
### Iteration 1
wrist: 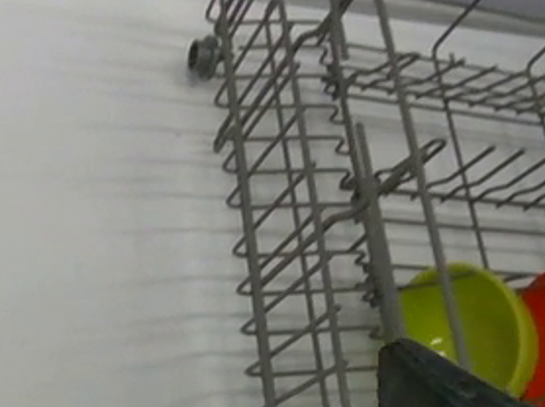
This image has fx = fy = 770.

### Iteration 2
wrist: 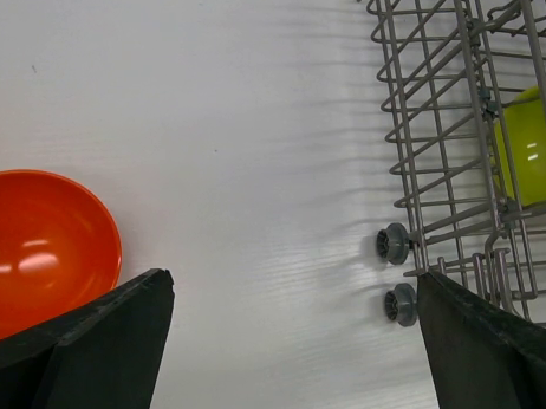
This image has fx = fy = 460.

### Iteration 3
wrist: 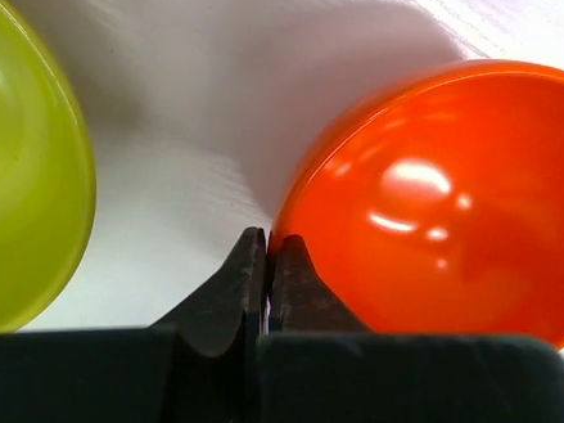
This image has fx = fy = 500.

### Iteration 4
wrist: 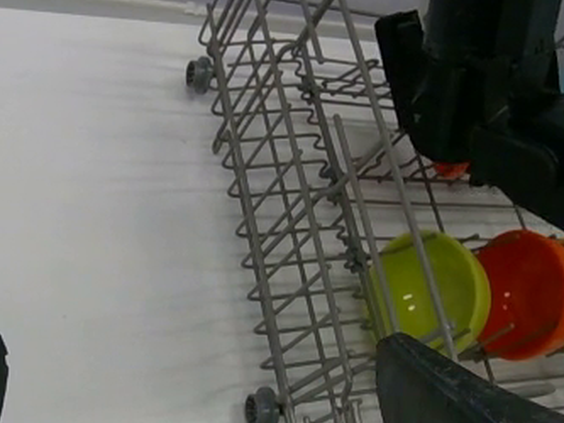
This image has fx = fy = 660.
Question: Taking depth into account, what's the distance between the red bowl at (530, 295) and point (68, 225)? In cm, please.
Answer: around 39 centimeters

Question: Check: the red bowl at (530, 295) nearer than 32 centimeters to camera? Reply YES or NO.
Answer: NO

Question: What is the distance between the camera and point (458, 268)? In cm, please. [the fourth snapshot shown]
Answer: around 54 centimeters

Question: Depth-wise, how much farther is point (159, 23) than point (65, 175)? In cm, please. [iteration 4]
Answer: around 14 centimeters

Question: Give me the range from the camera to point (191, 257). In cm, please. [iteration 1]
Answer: around 56 centimeters

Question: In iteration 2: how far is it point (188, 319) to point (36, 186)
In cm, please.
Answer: around 14 centimeters

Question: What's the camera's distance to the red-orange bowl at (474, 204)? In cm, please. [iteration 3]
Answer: around 17 centimeters

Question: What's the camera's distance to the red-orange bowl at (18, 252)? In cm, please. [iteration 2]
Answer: around 33 centimeters

